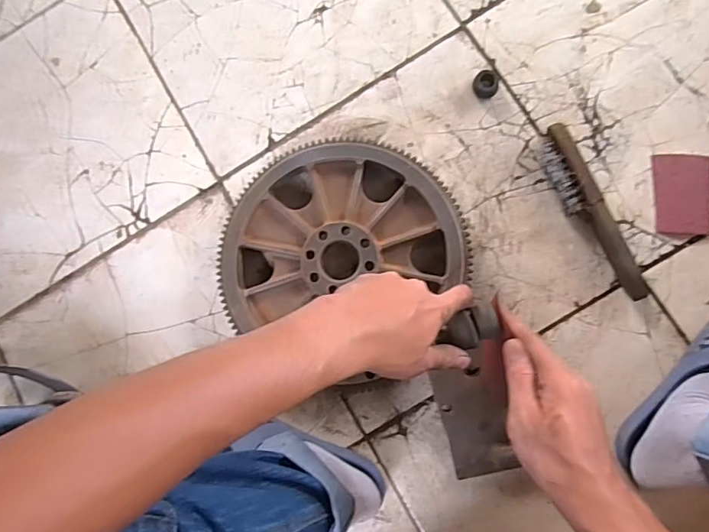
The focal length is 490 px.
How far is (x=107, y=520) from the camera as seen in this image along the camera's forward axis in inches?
7.69

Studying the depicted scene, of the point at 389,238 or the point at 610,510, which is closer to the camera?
the point at 610,510

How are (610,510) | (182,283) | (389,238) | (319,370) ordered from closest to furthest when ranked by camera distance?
(319,370), (610,510), (389,238), (182,283)

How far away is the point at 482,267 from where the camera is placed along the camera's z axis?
2.089ft

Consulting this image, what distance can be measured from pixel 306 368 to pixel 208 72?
23.25 inches

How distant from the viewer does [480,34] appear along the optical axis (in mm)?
667

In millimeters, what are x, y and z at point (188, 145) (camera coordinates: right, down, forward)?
(-241, -174, 702)

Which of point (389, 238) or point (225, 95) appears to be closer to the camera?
point (389, 238)

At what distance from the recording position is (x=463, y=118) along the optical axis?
25.99 inches

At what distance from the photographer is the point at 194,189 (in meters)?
0.690

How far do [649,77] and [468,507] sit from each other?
0.594m

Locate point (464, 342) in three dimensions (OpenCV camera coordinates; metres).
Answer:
(0.089, 0.061, 0.394)

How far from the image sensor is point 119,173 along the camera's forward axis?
0.704 m

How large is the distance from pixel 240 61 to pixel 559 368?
23.62 inches

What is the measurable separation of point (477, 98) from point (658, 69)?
0.758ft

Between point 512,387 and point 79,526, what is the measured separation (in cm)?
28.5

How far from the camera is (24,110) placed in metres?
0.727

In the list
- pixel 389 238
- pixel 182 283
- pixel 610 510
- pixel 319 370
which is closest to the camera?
pixel 319 370

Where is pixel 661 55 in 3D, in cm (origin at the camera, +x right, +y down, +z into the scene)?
(39.7, -27.3, 63.8)

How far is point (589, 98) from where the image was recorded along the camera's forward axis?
0.644m

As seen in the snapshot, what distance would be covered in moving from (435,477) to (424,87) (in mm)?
512

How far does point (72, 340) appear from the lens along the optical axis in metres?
0.678

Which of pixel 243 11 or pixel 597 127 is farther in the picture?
pixel 243 11
